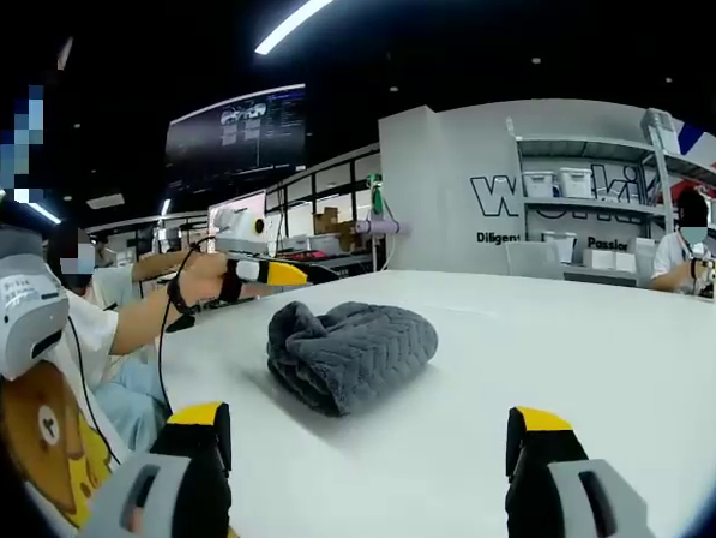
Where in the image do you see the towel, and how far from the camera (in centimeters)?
[350, 353], 23.2 centimeters

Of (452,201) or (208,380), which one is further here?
(452,201)

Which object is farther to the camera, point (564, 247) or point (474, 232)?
point (474, 232)

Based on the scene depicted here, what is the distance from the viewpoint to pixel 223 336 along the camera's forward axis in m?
0.426

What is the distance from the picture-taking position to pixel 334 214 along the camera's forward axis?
9.758 ft

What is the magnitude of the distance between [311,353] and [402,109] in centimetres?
323.0

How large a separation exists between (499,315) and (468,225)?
2179 mm

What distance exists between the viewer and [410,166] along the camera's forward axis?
2706 mm

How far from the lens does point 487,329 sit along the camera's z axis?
387 mm

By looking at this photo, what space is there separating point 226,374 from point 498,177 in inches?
103.64

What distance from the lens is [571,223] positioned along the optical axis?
1656 mm

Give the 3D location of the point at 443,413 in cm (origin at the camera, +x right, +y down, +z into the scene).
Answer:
(7.9, 13.6, 20.0)

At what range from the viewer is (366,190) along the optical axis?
11.864 ft

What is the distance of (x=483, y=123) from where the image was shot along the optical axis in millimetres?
2146

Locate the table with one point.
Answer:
(608,351)

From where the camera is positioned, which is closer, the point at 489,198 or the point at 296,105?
the point at 296,105

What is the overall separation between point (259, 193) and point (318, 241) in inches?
81.38

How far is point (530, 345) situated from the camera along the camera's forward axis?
0.302 meters

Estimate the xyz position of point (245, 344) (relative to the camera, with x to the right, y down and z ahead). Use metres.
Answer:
(-0.197, 0.127, 0.395)
